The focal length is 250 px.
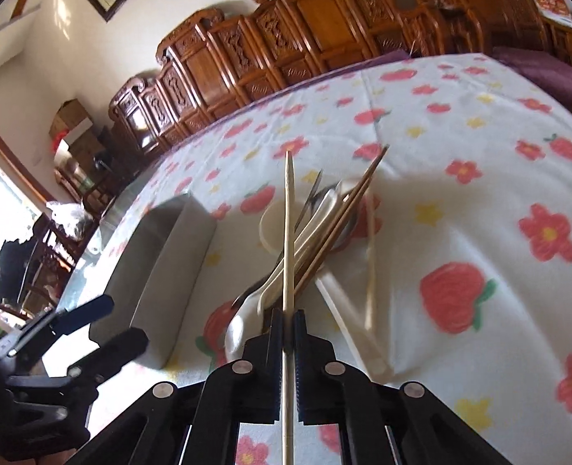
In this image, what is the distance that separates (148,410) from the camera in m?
0.051

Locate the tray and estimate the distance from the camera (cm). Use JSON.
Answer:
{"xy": [165, 274], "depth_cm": 22.9}

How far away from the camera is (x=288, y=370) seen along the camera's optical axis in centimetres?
10.3

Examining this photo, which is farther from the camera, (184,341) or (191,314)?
(191,314)

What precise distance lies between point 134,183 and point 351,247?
1010 millimetres

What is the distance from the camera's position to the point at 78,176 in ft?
4.987

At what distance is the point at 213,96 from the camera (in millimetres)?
1267

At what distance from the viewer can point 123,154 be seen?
67.97 inches

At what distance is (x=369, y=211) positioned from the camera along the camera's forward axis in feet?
0.689

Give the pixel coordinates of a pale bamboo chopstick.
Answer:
(288, 233)

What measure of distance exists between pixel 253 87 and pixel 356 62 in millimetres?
543

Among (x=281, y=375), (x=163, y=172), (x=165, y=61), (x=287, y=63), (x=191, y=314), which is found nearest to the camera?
(x=281, y=375)

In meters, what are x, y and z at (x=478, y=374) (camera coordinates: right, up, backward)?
(0.107, -0.075, -0.093)

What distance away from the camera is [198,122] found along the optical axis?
139.6 centimetres

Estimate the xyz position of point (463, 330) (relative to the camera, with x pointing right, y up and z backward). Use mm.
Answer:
(105, -55, -114)

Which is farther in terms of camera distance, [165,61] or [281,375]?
[165,61]

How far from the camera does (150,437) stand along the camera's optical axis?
4.2 cm

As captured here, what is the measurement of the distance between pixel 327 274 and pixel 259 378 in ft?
0.329

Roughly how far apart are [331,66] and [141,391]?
1304 mm
